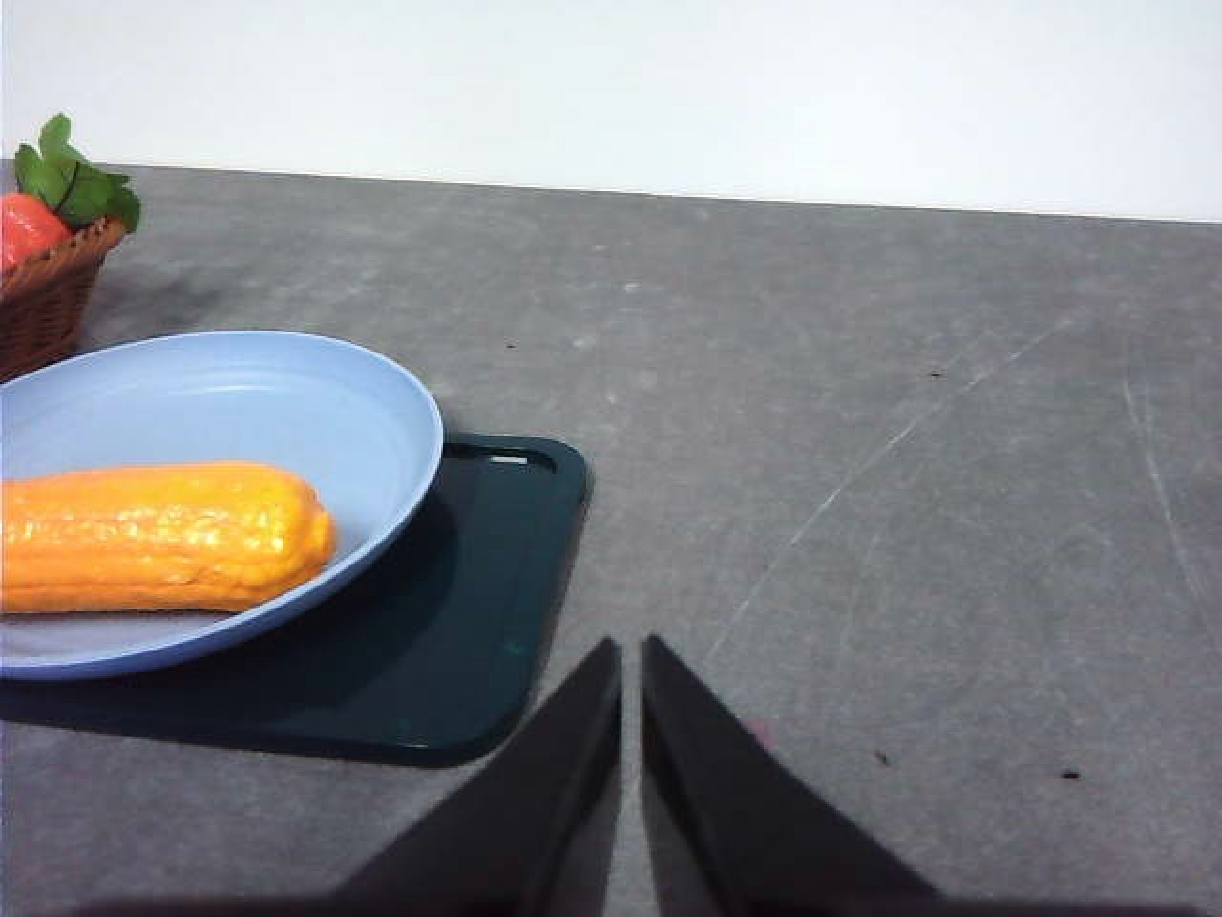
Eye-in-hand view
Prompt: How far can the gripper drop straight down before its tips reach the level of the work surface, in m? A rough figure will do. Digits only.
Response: 0.12

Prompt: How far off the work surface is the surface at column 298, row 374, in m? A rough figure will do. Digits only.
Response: 0.02

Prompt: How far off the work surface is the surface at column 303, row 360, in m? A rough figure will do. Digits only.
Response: 0.03

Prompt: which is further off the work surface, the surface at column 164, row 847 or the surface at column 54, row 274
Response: surface at column 54, row 274

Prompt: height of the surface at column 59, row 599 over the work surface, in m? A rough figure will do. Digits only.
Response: 0.02

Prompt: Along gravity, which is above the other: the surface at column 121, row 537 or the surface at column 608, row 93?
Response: surface at column 608, row 93

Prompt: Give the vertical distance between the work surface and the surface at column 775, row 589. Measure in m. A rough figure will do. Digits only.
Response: 0.00

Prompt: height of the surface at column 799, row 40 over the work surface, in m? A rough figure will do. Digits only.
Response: 0.12

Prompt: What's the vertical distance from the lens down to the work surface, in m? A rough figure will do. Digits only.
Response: 0.21

